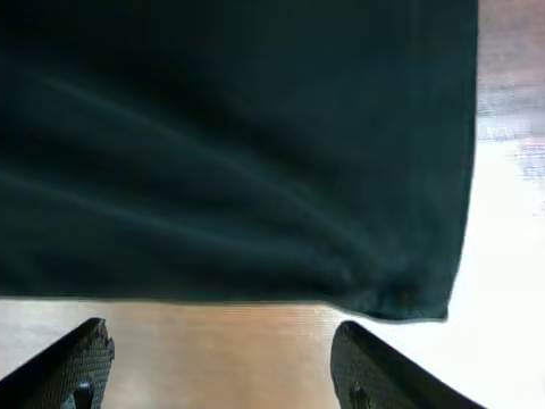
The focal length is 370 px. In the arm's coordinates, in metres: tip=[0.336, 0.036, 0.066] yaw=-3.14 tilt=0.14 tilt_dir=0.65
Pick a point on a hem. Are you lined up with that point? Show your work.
Hem: at (200, 298)
Where the gripper would land: (240, 197)
Gap right in the image ≈ -0.019 m
Gap up in the image ≈ -0.062 m
Image right, in the arm's axes = (cos(yaw), sin(yaw)) = (cos(-3.14), sin(-3.14)) = (-1.000, -0.002)
Image up, in the arm's axes = (-sin(yaw), cos(yaw)) = (0.002, -1.000)
Move = gap right × image right + gap up × image up = -0.019 × (-1.000, -0.002) + (-0.062) × (0.002, -1.000) = (0.019, 0.062) m
Goal = tip + move = (0.336, 0.036) + (0.019, 0.062) = (0.355, 0.098) m
Length of the move = √(0.019² + 0.062²) = 0.065 m
Lined up (within 0.02 m)? 0.065 ≥ 0.02, so no
